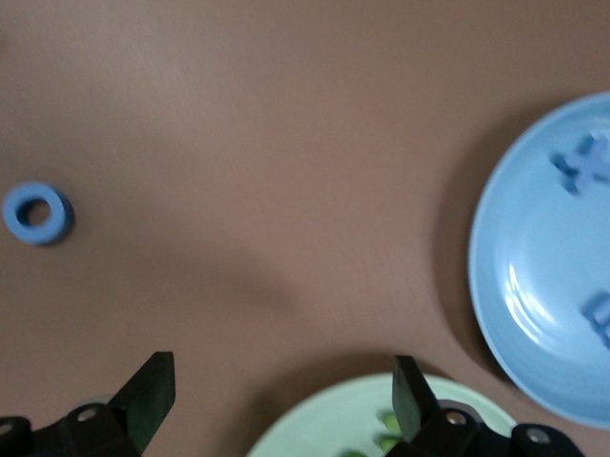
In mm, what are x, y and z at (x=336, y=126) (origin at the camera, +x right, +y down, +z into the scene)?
(19, -62, 226)

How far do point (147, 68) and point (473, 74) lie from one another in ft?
0.652

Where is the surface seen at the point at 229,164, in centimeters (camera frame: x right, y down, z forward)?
(-4.4, -3.8, 22.1)

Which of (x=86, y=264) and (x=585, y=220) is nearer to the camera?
(x=86, y=264)

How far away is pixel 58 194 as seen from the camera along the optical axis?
208 mm

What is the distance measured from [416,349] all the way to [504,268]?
0.074 metres

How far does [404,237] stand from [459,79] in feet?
0.345

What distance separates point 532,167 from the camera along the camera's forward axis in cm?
22.9

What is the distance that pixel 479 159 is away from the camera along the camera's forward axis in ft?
0.768

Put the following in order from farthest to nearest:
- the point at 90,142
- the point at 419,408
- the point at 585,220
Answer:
the point at 585,220
the point at 90,142
the point at 419,408

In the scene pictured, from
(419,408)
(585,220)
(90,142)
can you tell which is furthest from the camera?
(585,220)

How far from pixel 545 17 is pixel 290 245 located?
0.219 meters

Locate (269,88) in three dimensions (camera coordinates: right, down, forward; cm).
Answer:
(-2.1, -8.3, 22.2)

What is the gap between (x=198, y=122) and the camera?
0.219 meters

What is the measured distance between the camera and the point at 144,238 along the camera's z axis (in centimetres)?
21.7

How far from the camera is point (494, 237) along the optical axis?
0.226 metres

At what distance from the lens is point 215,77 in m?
0.219

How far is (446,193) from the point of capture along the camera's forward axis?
0.762 ft

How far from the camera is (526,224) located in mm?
231

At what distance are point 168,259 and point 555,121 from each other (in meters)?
0.245

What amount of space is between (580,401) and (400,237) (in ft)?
0.484
